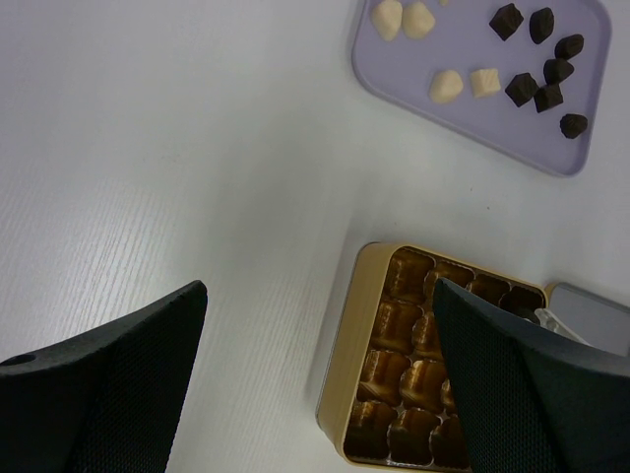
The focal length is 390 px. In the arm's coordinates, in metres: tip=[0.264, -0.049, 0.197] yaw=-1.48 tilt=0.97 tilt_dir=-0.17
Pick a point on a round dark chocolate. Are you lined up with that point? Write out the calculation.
Round dark chocolate: pixel (574, 125)
Going straight down, the gripper lands at: (242, 269)
Error right in the picture ≈ 0.369 m
Error up in the picture ≈ 0.154 m
Picture right, in the arm's axes = (cos(yaw), sin(yaw)) = (cos(-1.48), sin(-1.48)) = (0.091, -0.996)
Picture up, in the arm's axes = (-sin(yaw), cos(yaw)) = (0.996, 0.091)
Move = error right × picture right + error up × picture up = 0.369 × (0.091, -0.996) + 0.154 × (0.996, 0.091) = (0.187, -0.354) m
New position = tip + move = (0.264, -0.049) + (0.187, -0.354) = (0.451, -0.403) m
Distance to move = √(0.187² + (-0.354)²) = 0.400 m
Lined up (within 0.02 m)? 0.400 ≥ 0.02, so no
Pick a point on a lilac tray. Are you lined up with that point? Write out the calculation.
Lilac tray: pixel (397, 69)
Going straight down, the gripper lands at: (242, 269)
Error right in the picture ≈ 0.146 m
Error up in the picture ≈ 0.190 m
Picture right, in the arm's axes = (cos(yaw), sin(yaw)) = (cos(-1.48), sin(-1.48)) = (0.091, -0.996)
Picture up, in the arm's axes = (-sin(yaw), cos(yaw)) = (0.996, 0.091)
Move = error right × picture right + error up × picture up = 0.146 × (0.091, -0.996) + 0.190 × (0.996, 0.091) = (0.203, -0.128) m
New position = tip + move = (0.264, -0.049) + (0.203, -0.128) = (0.467, -0.177) m
Distance to move = √(0.203² + (-0.128)²) = 0.240 m
Lined up (within 0.02 m)? 0.240 ≥ 0.02, so no
